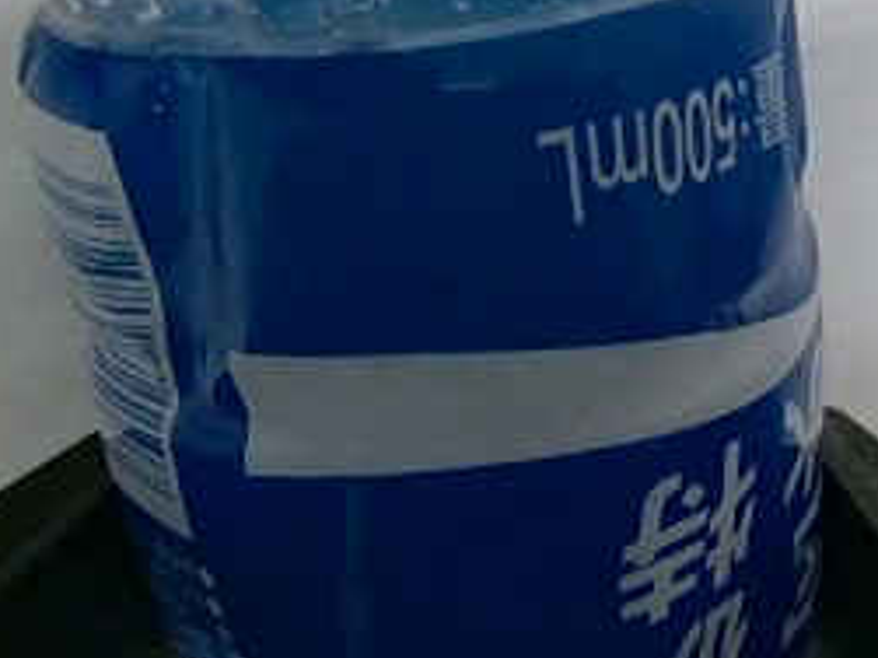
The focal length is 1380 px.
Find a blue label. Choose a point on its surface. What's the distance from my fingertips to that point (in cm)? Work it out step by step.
Where the fingertips would meet: pixel (494, 434), depth ~ 14.9 cm
Blue label: pixel (456, 316), depth ~ 9.4 cm
Forward = object depth - fingertip depth = 9.4 - 14.9 = -5.5 cm
Right of the fingertips ~ -0.1 cm
Down from the fingertips ~ -1.4 cm
Straight-line distance = sqrt(forward**2 + right**2 + down**2) = sqrt((-5.5)**2 + (-0.1)**2 + (-1.4)**2) = 5.7 cm
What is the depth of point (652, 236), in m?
0.10
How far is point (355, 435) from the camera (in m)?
0.10
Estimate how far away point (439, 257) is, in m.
0.09
